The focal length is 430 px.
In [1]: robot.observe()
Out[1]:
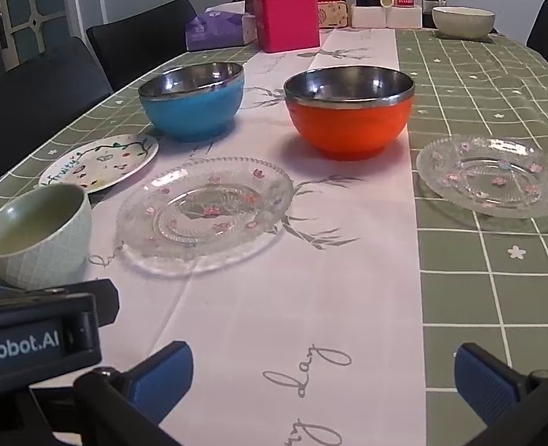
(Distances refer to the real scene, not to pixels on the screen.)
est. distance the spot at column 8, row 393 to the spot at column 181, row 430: 0.148 meters
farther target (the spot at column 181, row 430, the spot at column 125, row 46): the spot at column 125, row 46
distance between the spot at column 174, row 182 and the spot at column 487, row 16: 0.812 meters
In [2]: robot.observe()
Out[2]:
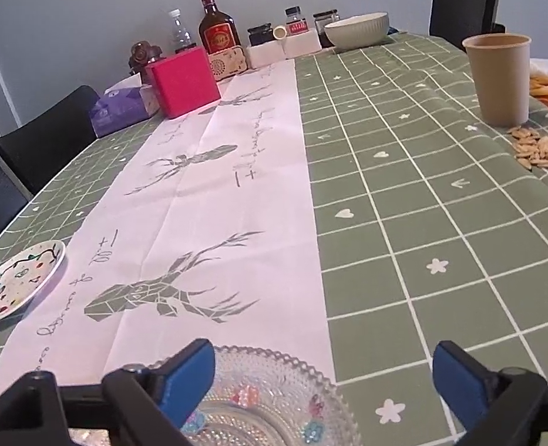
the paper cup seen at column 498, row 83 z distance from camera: 0.389 meters
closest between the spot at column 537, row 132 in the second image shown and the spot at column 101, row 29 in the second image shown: the spot at column 537, row 132 in the second image shown
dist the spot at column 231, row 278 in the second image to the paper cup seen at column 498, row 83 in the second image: 0.320 meters
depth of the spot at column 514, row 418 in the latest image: 0.065 meters
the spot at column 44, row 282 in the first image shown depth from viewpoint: 0.289 meters
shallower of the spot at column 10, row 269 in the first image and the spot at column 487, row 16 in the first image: the spot at column 10, row 269 in the first image
